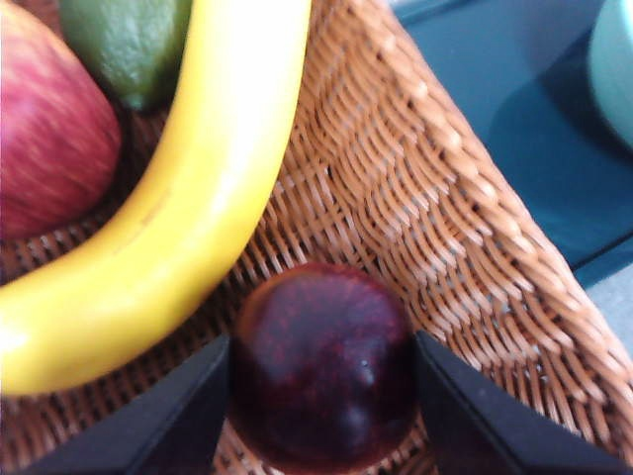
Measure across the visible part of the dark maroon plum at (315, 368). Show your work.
True size ≈ 4.7 cm
Opposite edges: (229, 368), (412, 368)
Apparent size = 412 − 229 = 183 px
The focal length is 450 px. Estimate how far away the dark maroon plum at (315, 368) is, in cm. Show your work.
Depth = focal length × true size ÷ apparent size = 450 × 4.7 ÷ 183 = 11.6 cm
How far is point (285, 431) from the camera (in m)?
0.107
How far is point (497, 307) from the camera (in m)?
0.145
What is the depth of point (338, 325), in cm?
11.3
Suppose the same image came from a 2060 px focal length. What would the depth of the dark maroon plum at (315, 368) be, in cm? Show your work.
Depth = focal length × true size ÷ apparent size = 2060 × 4.7 ÷ 183 = 52.9 cm
